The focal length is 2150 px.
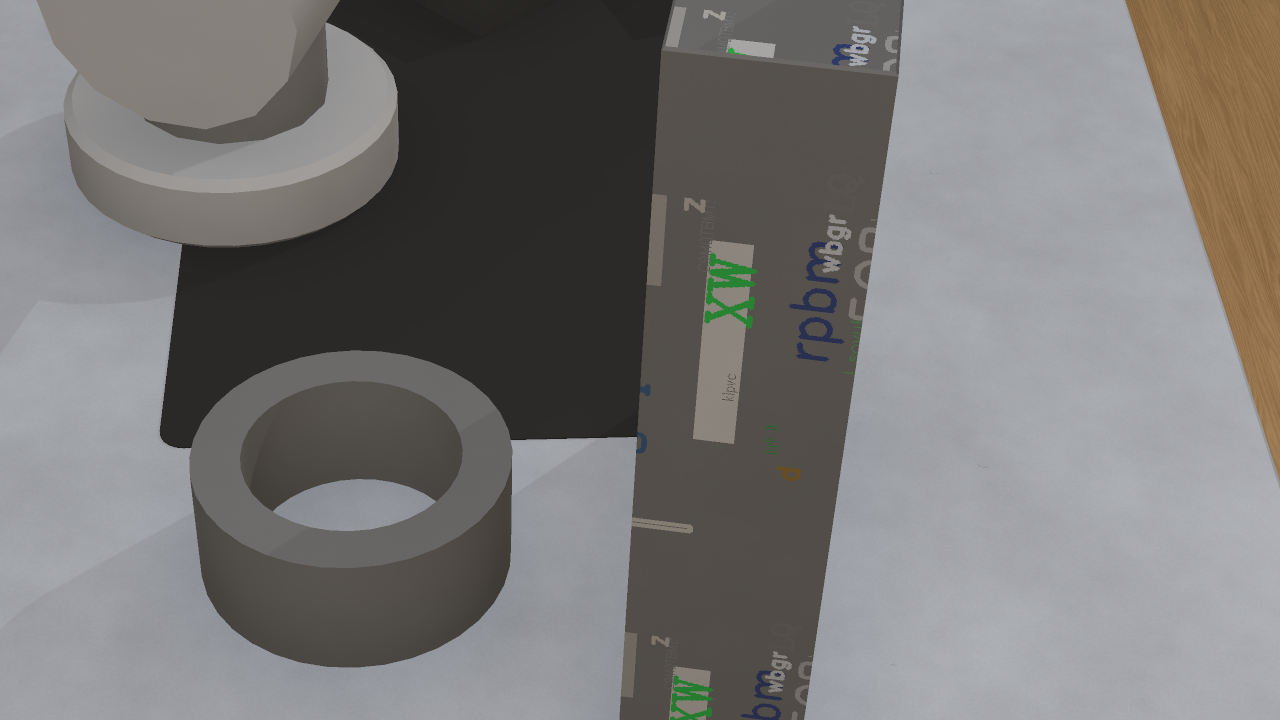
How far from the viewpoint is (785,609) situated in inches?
24.75

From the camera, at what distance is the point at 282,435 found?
769 millimetres

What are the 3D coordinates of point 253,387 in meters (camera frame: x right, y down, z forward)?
(-0.137, 0.010, 0.763)

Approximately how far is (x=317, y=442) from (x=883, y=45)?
13.16 inches

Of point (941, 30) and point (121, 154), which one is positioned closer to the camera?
point (121, 154)

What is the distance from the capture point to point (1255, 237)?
2192 millimetres

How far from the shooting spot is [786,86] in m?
0.52

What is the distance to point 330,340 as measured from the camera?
33.81 inches

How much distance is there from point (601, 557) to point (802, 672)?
14.5cm

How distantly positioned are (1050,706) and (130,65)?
436mm

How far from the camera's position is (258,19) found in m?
0.83

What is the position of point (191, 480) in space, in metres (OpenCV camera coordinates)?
(-0.151, 0.041, 0.725)

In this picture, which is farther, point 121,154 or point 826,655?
point 121,154

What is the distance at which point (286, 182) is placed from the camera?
885mm

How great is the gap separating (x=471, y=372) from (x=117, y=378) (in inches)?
5.40

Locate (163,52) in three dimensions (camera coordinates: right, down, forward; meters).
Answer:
(-0.189, -0.122, 0.852)

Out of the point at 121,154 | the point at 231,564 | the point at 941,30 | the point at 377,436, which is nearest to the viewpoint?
the point at 231,564

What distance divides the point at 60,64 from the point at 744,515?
529 mm

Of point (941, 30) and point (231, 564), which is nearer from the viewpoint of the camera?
point (231, 564)

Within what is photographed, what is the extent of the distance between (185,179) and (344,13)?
0.20 meters

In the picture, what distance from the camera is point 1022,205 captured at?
95.4cm

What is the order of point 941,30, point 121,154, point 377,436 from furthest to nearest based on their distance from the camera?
point 941,30 > point 121,154 > point 377,436

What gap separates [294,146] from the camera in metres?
0.90
